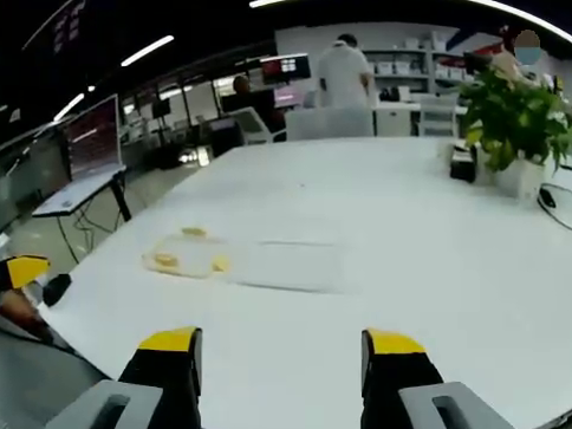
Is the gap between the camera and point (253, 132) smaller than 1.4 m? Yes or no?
no
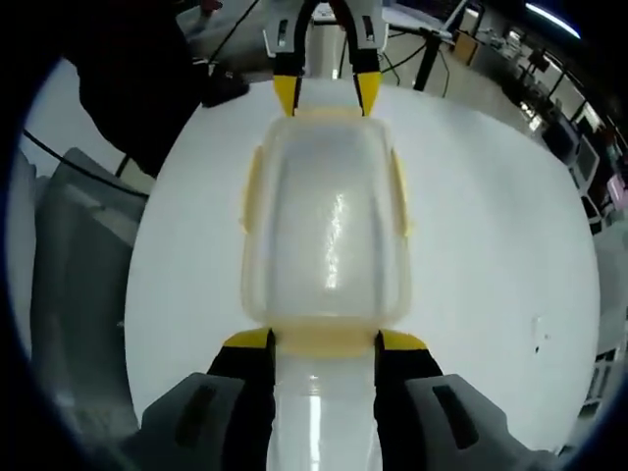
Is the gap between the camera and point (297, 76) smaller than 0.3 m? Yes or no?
yes
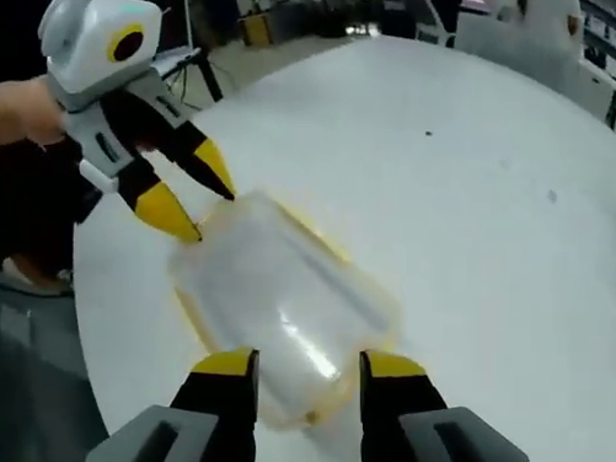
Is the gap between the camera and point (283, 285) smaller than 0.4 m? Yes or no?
yes
